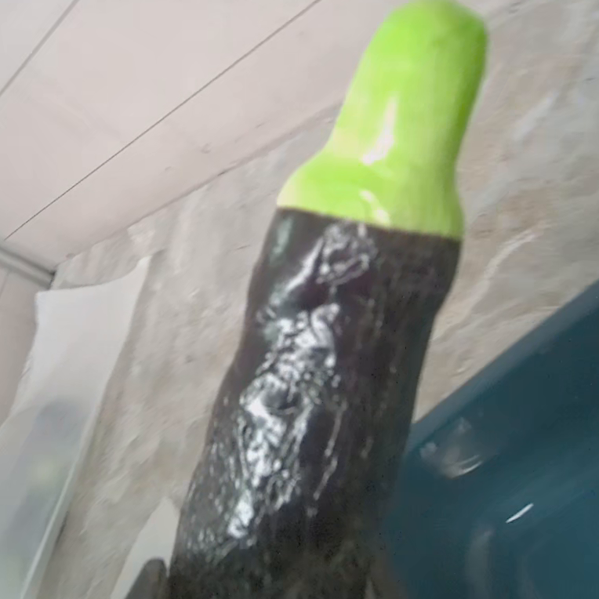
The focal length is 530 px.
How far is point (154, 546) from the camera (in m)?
0.406
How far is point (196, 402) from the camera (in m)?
0.437
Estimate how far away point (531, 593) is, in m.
0.219
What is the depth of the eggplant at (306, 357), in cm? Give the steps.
True size: about 2.7 cm
Edges: (239, 342), (418, 384)
Size in the image = sqrt((418 - 239)^2 + (384 - 342)^2) = 184 px
Distance = focal length * true size / size in the image = 530 * 2.7 / 184 = 7.8 cm
